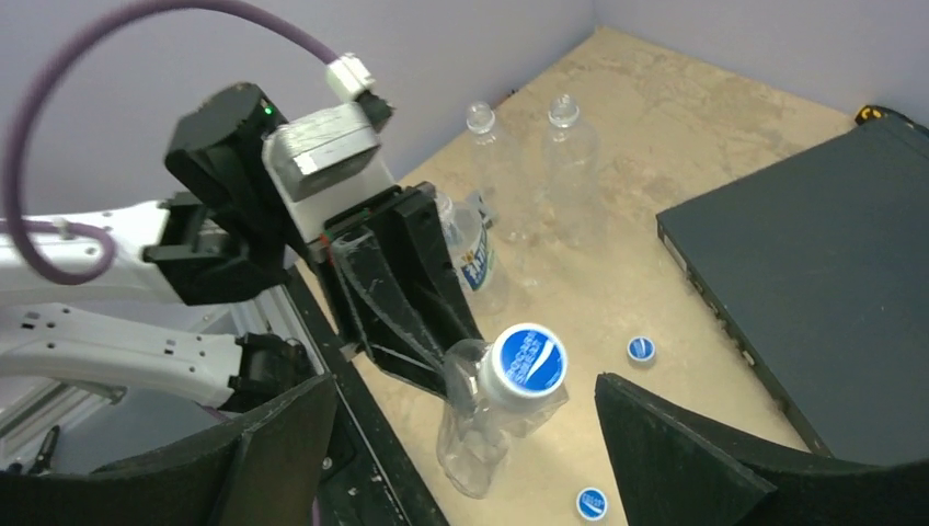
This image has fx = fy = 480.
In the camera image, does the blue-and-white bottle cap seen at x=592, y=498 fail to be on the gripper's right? No
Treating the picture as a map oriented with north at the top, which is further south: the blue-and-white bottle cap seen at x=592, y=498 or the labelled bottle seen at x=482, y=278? The blue-and-white bottle cap
